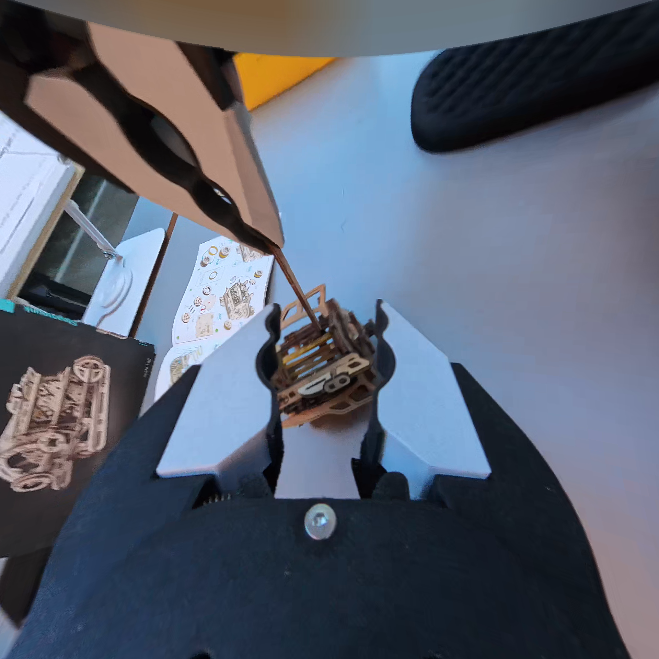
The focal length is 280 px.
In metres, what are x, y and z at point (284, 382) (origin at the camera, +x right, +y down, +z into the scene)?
(-0.026, 0.030, 0.160)

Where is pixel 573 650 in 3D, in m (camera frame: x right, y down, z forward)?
(0.033, 0.043, 0.037)

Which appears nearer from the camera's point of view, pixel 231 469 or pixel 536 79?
pixel 231 469

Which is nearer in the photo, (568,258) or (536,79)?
(568,258)

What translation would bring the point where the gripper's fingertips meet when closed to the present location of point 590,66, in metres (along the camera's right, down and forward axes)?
(0.177, -0.163, 0.034)

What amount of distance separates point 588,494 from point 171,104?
24.5 cm

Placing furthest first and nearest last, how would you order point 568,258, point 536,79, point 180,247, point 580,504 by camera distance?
point 180,247 > point 536,79 > point 568,258 > point 580,504

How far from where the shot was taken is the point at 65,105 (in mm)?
100

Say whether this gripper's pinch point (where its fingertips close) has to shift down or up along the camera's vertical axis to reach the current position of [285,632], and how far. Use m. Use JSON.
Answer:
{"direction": "down", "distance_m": 0.057}

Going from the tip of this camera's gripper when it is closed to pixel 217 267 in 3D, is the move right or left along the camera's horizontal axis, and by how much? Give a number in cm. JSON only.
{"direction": "left", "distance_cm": 14.1}

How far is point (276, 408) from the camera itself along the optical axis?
0.078 meters

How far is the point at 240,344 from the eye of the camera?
0.102 m

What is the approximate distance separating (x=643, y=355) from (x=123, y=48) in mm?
254

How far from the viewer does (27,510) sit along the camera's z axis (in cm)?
23.1

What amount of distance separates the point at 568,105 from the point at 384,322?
228mm

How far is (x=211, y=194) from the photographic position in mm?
132

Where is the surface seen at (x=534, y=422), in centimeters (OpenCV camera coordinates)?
(11.4, 5.2, 15.4)

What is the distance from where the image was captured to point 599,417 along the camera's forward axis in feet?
0.467

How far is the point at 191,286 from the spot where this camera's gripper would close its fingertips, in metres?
0.278

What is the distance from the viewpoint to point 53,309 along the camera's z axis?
1.068 metres

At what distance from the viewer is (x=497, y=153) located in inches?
8.69

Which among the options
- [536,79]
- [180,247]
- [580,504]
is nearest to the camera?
[580,504]

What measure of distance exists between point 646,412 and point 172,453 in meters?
0.205

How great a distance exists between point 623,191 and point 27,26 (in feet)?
0.957

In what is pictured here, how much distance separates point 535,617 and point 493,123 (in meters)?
0.285

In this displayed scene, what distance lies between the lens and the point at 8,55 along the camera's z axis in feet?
0.300

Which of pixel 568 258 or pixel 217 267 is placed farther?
pixel 217 267
